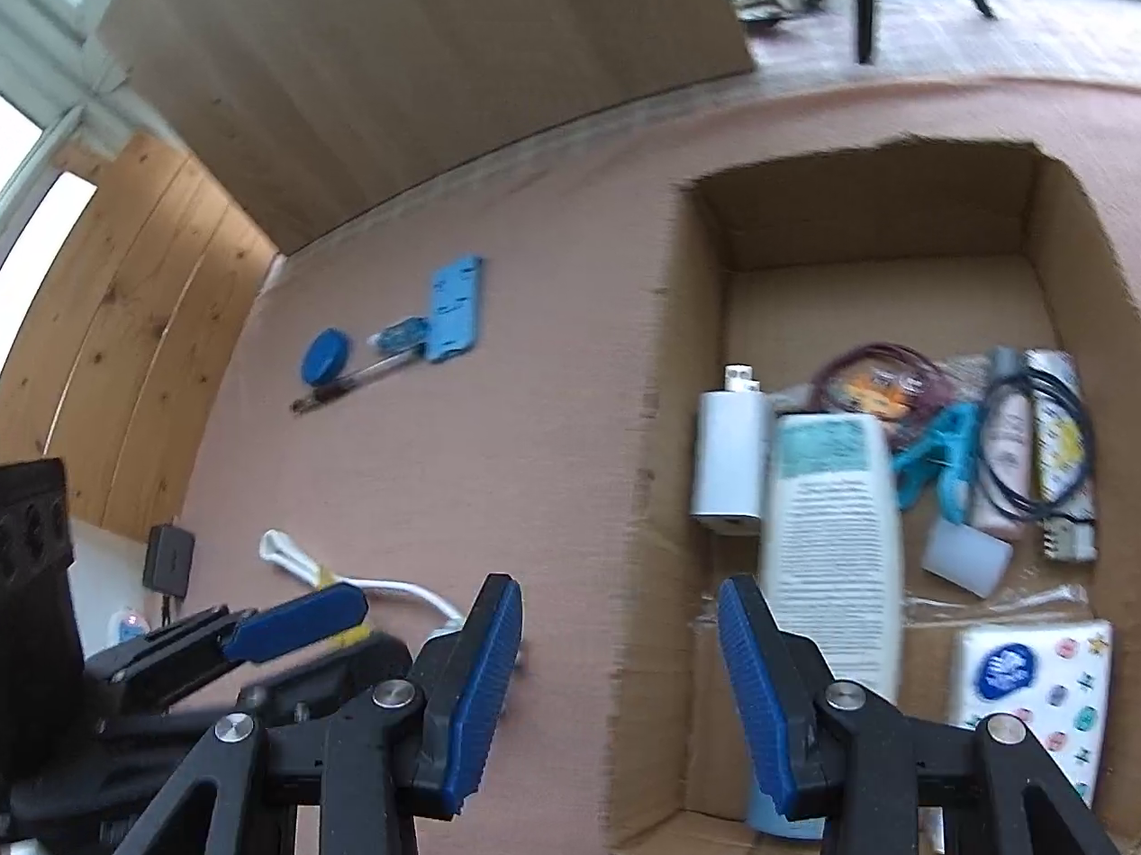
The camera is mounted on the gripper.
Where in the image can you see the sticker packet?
(1033, 686)
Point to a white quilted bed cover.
This photo doesn't show any white quilted bed cover.
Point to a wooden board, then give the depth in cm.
(436, 2), 31 cm
